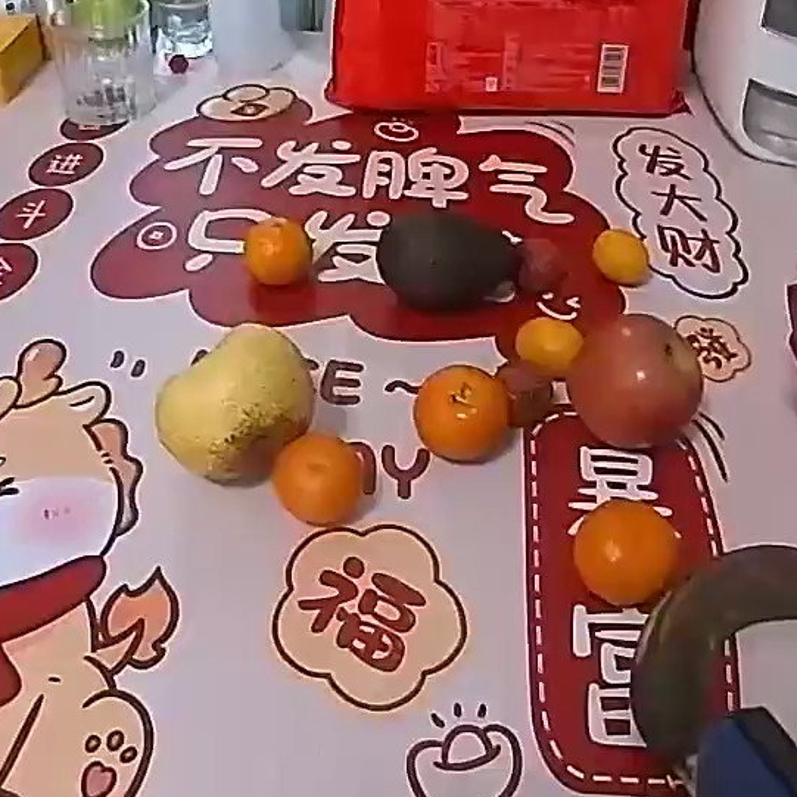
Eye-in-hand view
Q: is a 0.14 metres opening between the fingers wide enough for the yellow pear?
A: yes
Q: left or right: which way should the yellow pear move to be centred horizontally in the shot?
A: right
